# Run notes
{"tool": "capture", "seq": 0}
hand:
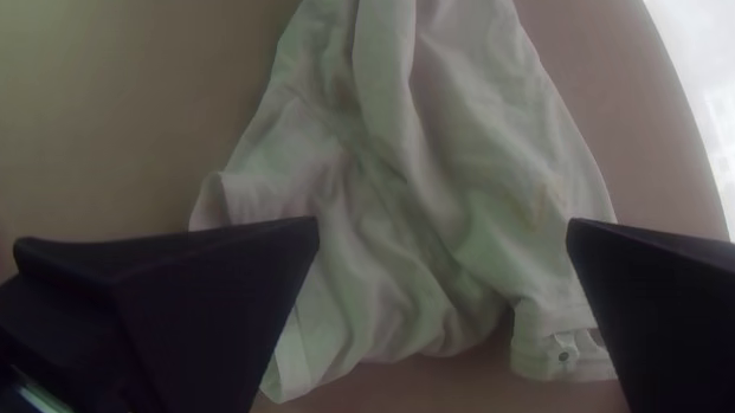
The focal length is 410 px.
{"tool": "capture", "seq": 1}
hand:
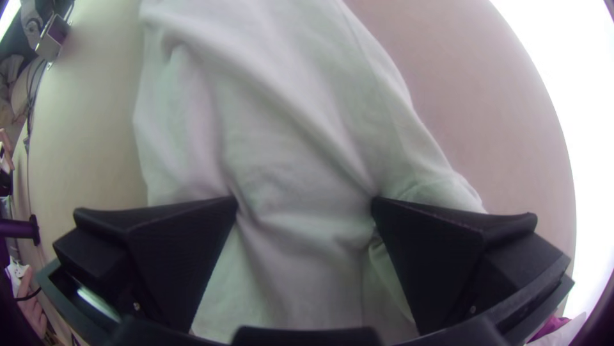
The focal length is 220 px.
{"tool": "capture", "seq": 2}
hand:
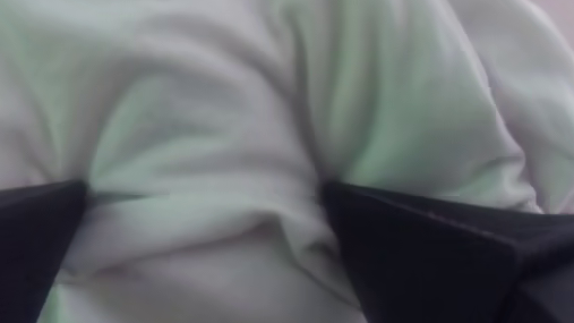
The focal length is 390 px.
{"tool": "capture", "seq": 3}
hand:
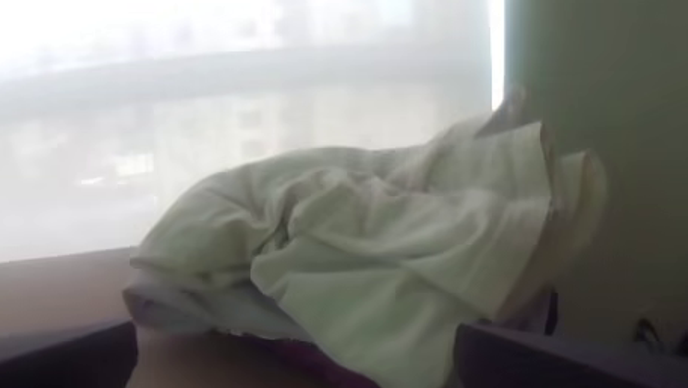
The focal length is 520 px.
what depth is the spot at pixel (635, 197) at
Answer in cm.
80.1 centimeters.
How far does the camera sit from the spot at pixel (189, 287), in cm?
32.8 centimeters.
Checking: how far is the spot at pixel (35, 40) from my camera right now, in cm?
62.6 centimeters.
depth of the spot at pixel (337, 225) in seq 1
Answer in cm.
9.4 centimeters.
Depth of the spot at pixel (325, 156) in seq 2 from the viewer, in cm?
10.6 centimeters.
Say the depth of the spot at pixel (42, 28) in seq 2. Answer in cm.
8.7 centimeters.
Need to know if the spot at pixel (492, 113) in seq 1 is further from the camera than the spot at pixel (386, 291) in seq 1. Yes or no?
Yes.
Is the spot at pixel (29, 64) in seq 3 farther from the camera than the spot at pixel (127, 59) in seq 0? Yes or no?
Yes.
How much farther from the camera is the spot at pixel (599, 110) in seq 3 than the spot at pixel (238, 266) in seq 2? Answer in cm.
73.6 centimeters.
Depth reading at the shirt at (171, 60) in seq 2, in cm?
9.3 centimeters.
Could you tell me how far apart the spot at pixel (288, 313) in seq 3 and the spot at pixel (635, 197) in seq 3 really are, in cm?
75.5 centimeters.
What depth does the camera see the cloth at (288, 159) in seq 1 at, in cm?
9.7 centimeters.
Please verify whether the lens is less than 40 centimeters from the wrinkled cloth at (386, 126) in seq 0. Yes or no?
Yes.
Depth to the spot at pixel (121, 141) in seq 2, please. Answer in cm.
9.3 centimeters.
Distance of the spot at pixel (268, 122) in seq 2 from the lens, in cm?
10.1 centimeters.
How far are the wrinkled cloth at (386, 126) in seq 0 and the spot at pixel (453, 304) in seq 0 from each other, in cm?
13.2 centimeters.
